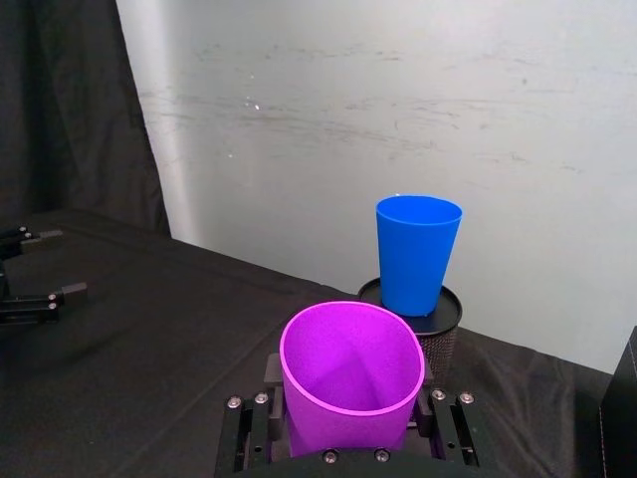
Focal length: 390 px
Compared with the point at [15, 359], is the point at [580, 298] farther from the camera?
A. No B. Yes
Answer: B
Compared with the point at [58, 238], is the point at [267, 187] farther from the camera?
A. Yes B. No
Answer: A
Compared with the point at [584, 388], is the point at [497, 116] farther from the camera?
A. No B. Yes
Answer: B
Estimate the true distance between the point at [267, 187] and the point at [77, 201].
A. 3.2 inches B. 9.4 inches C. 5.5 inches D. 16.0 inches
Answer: D
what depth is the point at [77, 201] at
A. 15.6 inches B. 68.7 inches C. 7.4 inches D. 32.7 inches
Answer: D
